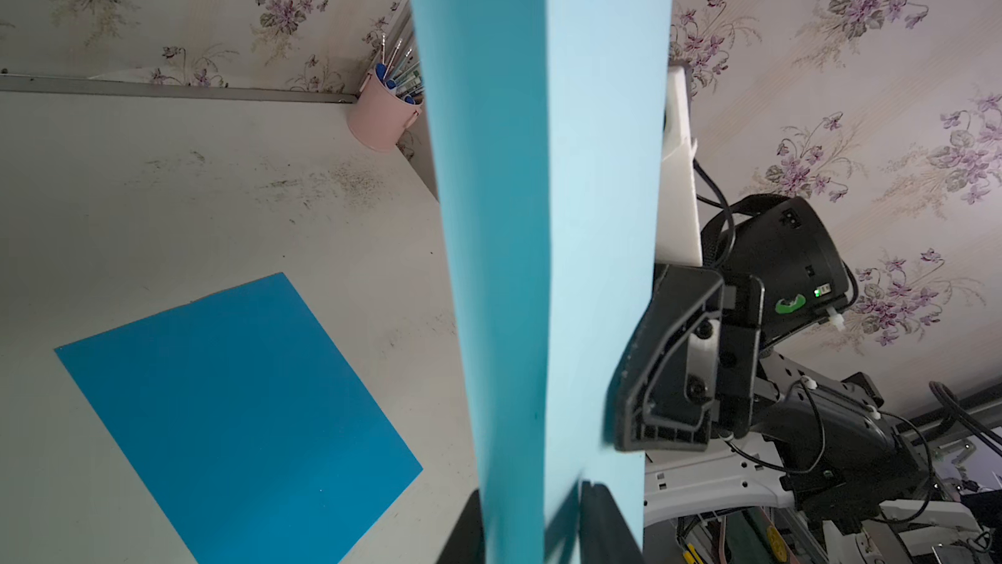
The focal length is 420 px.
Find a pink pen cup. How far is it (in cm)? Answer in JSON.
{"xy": [384, 116], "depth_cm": 76.4}
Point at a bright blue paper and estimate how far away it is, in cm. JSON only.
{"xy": [259, 442], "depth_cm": 43.0}
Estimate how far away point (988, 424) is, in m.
0.58
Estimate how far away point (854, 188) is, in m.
0.60
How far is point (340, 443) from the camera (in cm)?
48.1
